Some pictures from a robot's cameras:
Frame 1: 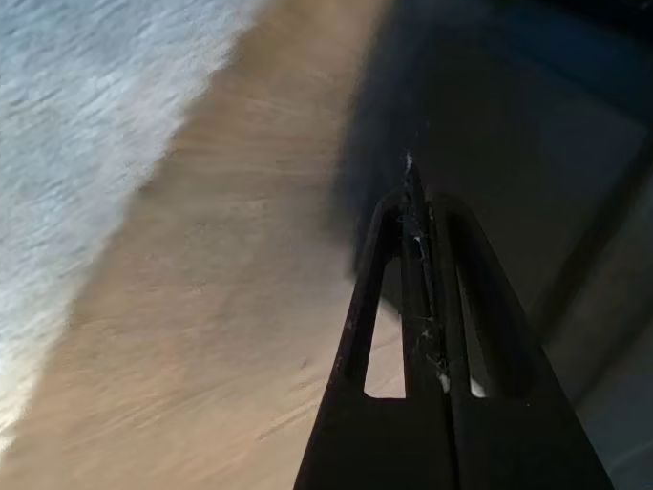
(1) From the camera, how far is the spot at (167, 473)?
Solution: about 17.3 in
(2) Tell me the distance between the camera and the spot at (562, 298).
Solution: about 9.3 in
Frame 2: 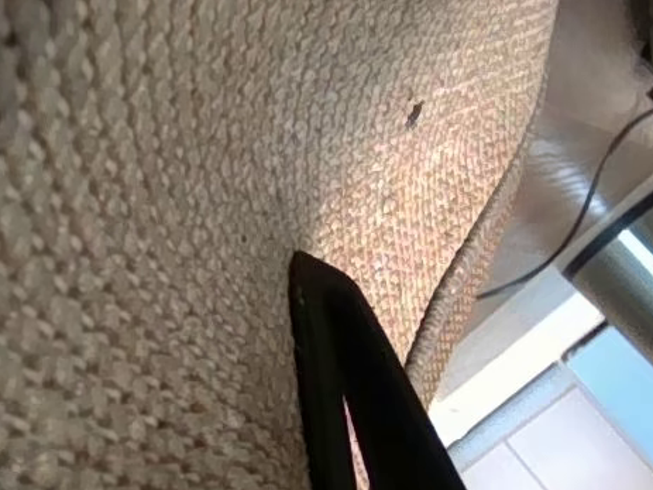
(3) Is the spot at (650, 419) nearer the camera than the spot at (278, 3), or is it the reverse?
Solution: the spot at (278, 3)
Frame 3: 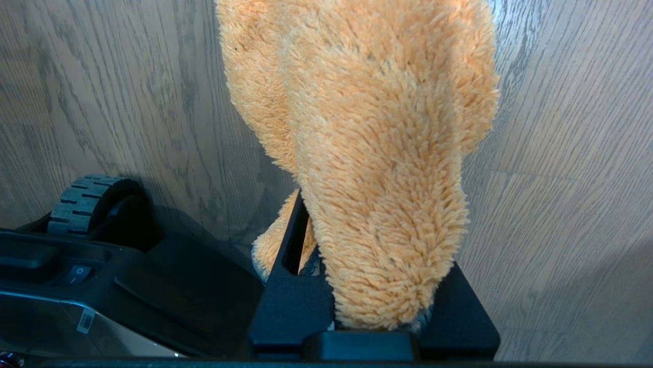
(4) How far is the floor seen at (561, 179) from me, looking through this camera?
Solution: about 17.1 in
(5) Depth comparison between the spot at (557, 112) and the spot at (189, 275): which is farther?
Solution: the spot at (189, 275)
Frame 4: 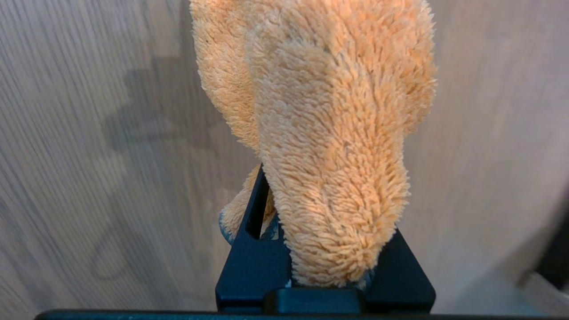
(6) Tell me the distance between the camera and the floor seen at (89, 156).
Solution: about 10.0 in
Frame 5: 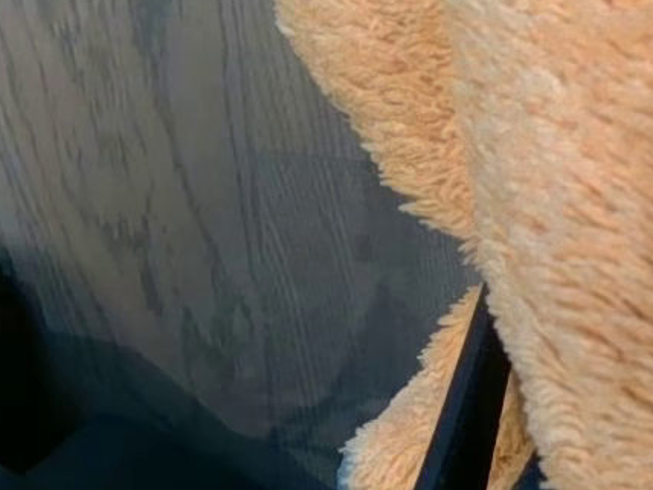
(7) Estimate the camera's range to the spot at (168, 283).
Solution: about 20.9 in
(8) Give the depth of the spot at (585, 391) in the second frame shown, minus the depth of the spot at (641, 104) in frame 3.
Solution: 84.2 in
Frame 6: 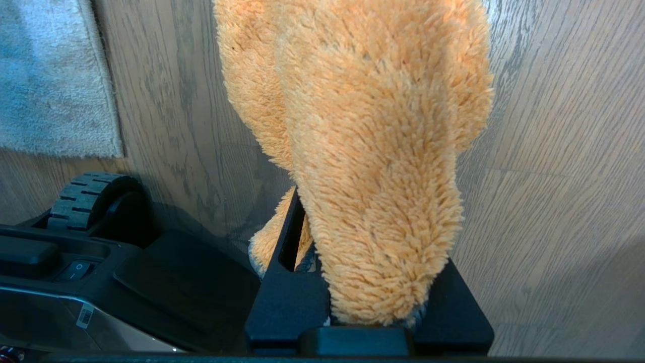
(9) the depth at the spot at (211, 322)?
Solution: about 15.8 in
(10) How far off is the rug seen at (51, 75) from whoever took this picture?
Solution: about 16.1 in
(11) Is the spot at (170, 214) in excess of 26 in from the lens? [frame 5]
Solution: no
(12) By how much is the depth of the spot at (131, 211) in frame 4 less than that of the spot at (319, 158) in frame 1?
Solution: 2.7 in
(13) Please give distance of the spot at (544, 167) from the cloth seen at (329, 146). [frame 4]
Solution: about 20.0 in
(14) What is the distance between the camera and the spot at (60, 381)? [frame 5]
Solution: about 22.9 in
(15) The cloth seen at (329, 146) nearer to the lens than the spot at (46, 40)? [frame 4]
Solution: yes
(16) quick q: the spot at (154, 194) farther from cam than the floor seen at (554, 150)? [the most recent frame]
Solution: yes
